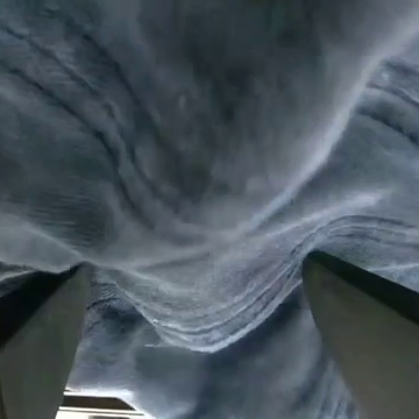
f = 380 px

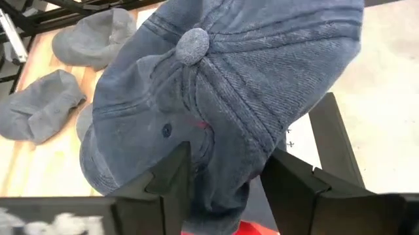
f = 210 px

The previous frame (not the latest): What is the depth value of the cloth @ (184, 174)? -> 8.4 centimeters
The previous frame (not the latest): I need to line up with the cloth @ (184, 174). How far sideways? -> left by 0.7 centimeters
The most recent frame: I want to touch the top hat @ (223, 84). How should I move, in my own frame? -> left by 0.4 centimeters / up by 3.8 centimeters / back by 1.0 centimeters
